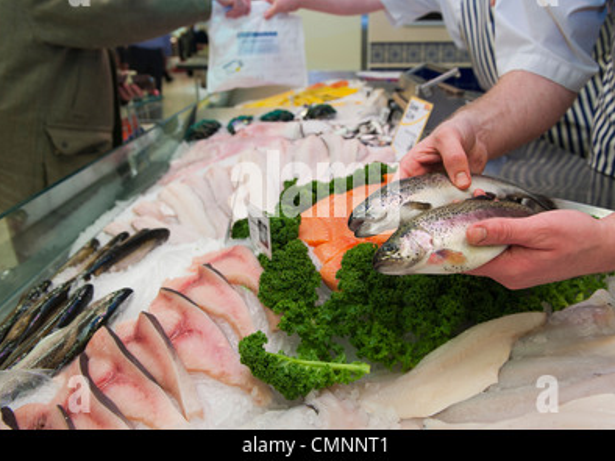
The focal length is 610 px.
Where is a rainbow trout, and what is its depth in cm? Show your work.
Pixel: (428, 199)
Edge pixels: (351, 213), (548, 199)
Apparent size = sqrt((548 - 351)**2 + (213 - 199)**2) = 197 px
Physical size ~ 25.6 cm
Depth = focal length * physical size / apparent size = 610 * 25.6 / 197 = 79.3 cm
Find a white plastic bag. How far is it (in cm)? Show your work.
Pixel: (255, 50)
Edge pixels: (209, 50), (303, 50)
Apparent size = 303 - 209 = 94 px
Physical size ~ 25.4 cm
Depth = focal length * physical size / apparent size = 610 * 25.4 / 94 = 164.8 cm
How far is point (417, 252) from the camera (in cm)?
63.0
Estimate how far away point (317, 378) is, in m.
0.69
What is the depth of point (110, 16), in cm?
132.8
